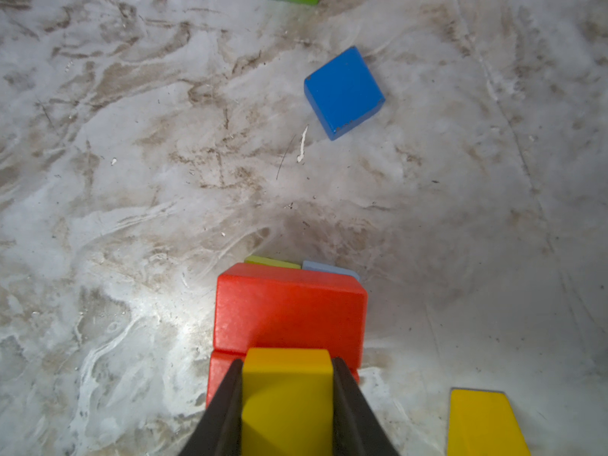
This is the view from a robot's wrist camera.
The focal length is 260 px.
estimated depth of the yellow block at pixel (482, 422) (inches) = 5
measured depth of the blue cube at pixel (343, 92) (inches) = 5
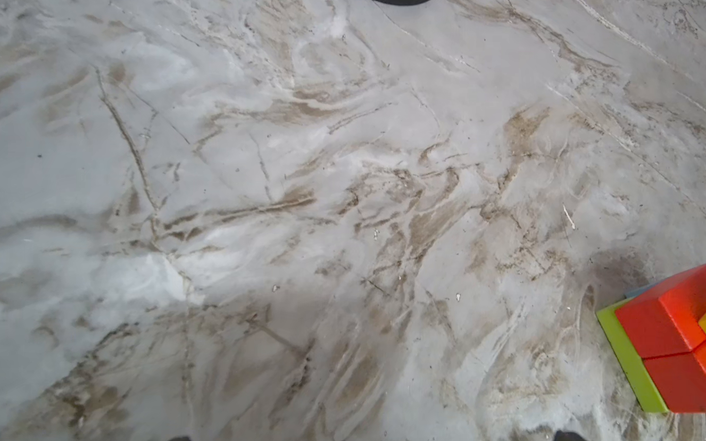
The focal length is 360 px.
estimated depth of point (111, 139) (inches) = 8
measured depth of point (404, 335) (inches) = 7
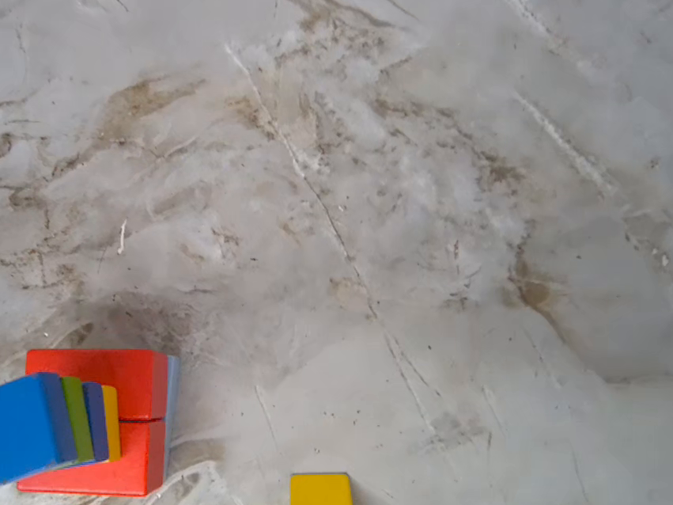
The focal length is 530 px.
estimated depth of point (329, 115) (inches) = 12
measured depth of point (138, 460) (inches) = 8
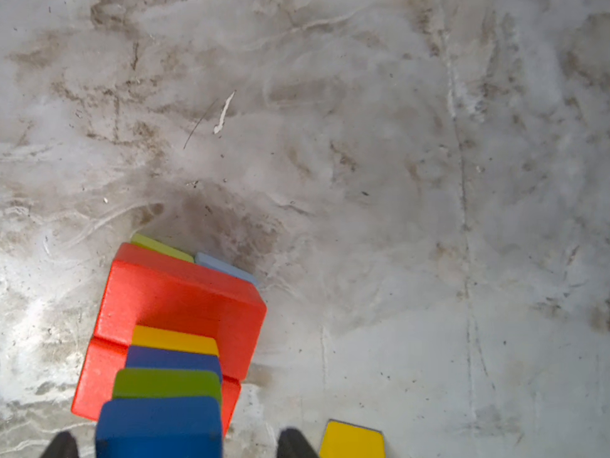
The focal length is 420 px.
estimated depth of point (598, 213) (inches) = 10
measured depth of point (448, 143) (inches) = 9
